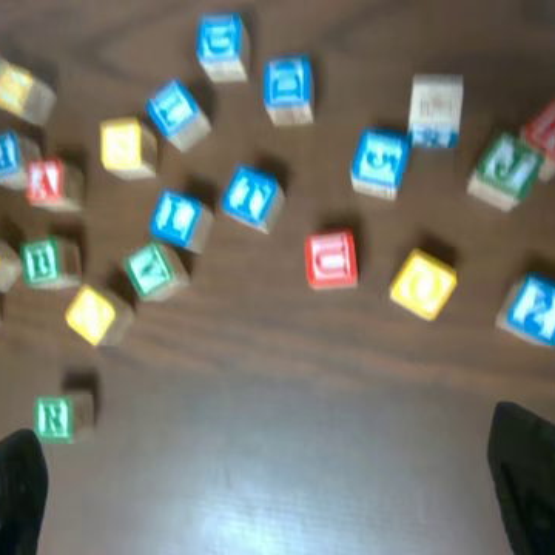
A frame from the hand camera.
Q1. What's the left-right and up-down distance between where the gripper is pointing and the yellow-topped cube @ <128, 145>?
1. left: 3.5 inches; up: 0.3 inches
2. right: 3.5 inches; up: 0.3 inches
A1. 1.

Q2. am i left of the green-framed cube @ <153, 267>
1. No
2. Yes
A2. 1.

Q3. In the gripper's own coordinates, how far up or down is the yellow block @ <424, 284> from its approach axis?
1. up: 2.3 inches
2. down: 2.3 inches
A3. 2.

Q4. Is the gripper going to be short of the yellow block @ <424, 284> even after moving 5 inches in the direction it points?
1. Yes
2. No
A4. 1.

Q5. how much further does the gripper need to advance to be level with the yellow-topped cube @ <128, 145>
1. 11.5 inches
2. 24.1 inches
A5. 1.

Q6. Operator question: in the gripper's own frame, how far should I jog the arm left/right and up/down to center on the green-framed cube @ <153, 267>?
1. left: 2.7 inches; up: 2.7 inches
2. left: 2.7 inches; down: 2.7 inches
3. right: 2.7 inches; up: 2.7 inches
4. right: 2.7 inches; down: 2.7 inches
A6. 2.

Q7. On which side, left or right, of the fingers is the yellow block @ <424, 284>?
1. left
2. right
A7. 2.

